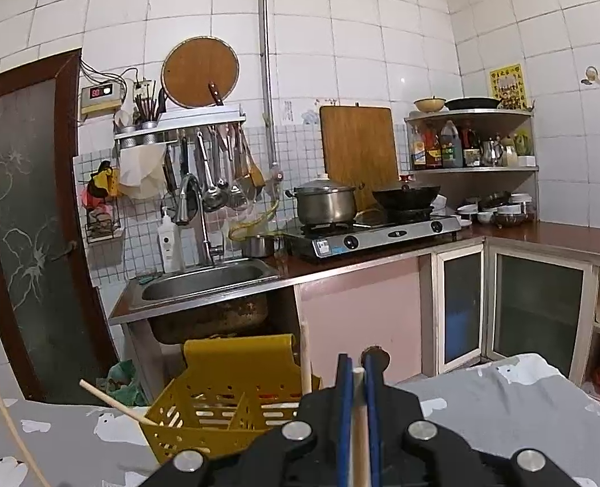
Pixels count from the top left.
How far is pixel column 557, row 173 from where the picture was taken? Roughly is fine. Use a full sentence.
Looking through the camera, pixel column 557, row 173 is about 148 centimetres away.
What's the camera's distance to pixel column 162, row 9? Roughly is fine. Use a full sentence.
Pixel column 162, row 9 is at a depth of 135 centimetres.
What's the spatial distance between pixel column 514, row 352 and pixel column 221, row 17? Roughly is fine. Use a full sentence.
Measured point to point, pixel column 514, row 352 and pixel column 221, row 17 are 215 centimetres apart.
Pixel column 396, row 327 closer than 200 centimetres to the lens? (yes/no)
yes
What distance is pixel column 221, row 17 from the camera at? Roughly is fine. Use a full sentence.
In camera coordinates, pixel column 221, row 17 has a depth of 146 centimetres.
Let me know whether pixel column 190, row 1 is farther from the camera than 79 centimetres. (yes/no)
yes
